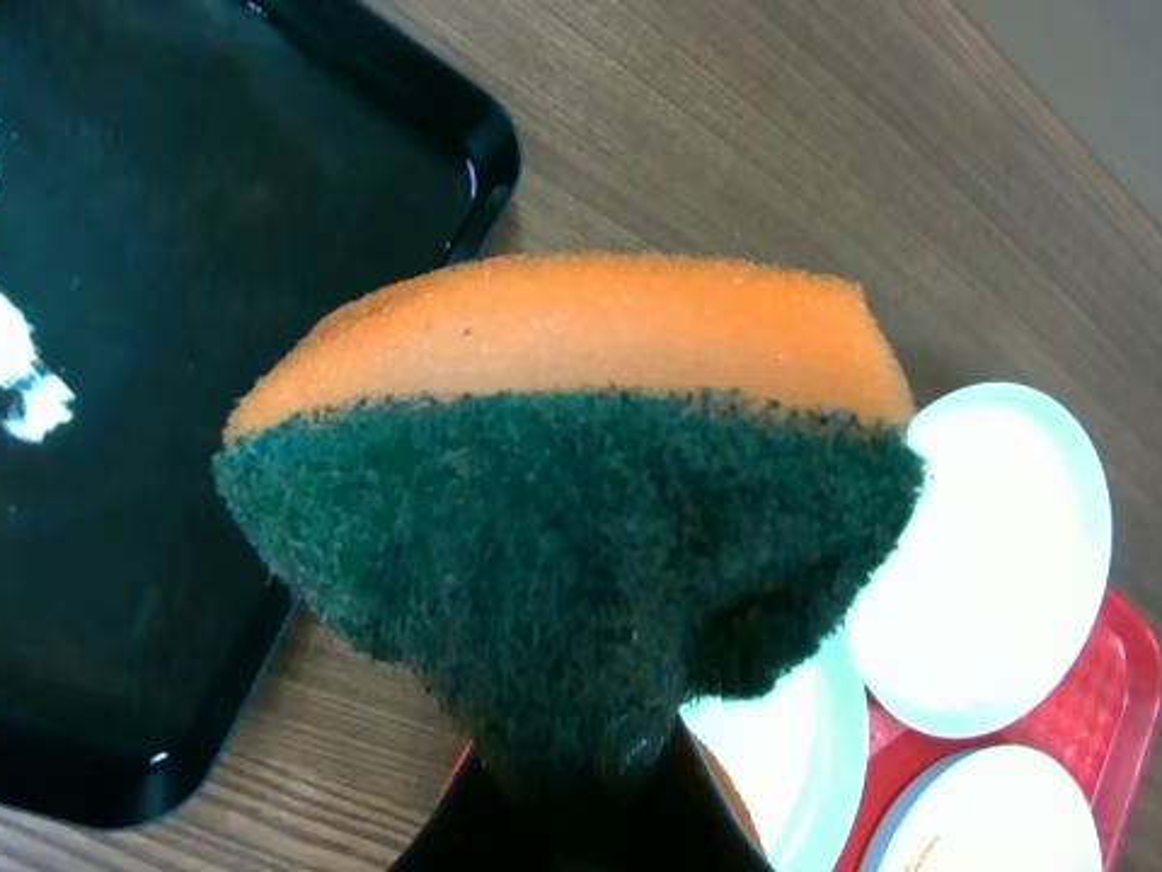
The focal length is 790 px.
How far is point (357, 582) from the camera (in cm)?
6.9
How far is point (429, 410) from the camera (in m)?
0.06
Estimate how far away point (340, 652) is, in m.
0.29
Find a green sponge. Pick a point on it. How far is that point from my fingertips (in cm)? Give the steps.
Where the fingertips would meet: at (582, 717), depth ~ 9.5 cm
Green sponge: at (596, 548), depth ~ 6.4 cm
Forward = object depth - fingertip depth = 6.4 - 9.5 = -3.1 cm
Right of the fingertips ~ 0.1 cm
Down from the fingertips ~ -2.5 cm
Straight-line distance = sqrt(forward**2 + right**2 + down**2) = sqrt((-3.1)**2 + 0.1**2 + (-2.5)**2) = 4.0 cm
